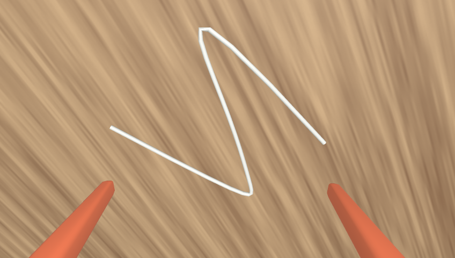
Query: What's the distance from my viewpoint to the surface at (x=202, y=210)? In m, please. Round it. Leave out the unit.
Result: 0.22
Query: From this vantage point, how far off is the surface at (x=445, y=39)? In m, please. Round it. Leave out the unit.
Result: 0.17
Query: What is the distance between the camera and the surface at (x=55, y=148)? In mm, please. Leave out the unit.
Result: 202
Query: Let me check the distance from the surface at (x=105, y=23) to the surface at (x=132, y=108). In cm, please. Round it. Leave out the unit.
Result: 6
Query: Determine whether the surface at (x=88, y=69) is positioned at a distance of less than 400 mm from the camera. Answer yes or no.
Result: Yes
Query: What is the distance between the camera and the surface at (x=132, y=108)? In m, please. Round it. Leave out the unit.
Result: 0.19
